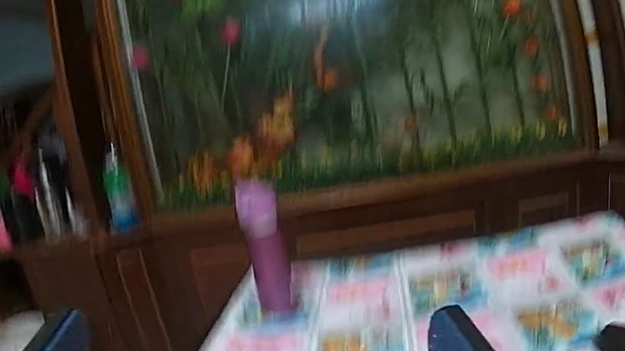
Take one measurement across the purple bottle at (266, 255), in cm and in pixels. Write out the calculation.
Actual size ≈ 22.7 cm
Endpoints: (251, 181), (279, 314)
Size in the image = sqrt((279 - 251)^2 + (314 - 181)^2) = 136 px
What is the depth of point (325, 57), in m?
1.43
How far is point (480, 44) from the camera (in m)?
1.34
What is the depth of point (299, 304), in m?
0.71
